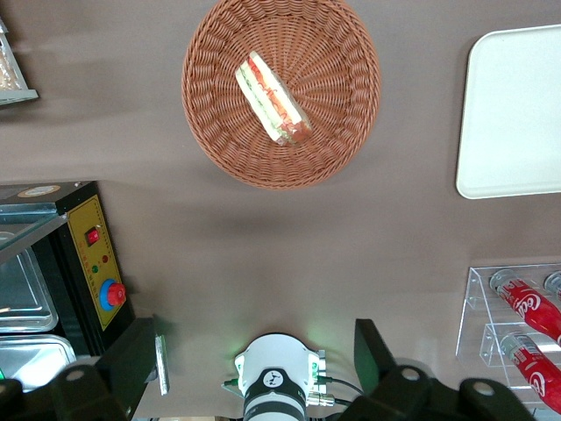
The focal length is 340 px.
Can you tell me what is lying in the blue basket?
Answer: The basket is brown; it holds a sandwich.
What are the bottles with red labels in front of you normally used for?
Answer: They are normally used for holding a drink.
What distance is point 478,214 from the camera at? Reply in plain English.
Answer: The depth of point 478,214 is 0.624 meters.
How far does the camera sit from the sandwich near 273,97? Reply in plain English.
Answer: Along the camera's viewing axis, the sandwich near 273,97 is 0.461 meters out.
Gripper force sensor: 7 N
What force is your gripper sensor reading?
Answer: My gripper force sensor reads 7 N.
Is it the case that point 194,110 is closer to the camera than point 252,396?
Answer: yes
If I'm looking through this camera, how far away is the basket near 332,140? Reply in plain English.
Answer: The distance between the lens and the basket near 332,140 is 0.560 meters.
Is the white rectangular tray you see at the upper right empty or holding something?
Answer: The white tray is empty.
